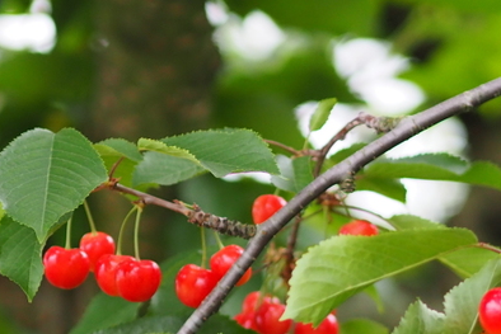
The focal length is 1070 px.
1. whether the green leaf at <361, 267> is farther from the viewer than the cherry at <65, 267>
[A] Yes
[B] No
B
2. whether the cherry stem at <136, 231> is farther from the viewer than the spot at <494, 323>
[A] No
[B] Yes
B
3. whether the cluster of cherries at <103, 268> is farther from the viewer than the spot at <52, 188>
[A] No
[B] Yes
B
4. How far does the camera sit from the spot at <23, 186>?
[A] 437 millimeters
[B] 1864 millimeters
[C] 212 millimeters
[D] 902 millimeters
A
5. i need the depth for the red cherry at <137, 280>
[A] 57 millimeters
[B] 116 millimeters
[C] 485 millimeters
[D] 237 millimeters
C
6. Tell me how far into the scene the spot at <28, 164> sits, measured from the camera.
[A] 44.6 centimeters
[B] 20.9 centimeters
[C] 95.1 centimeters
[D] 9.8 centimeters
A
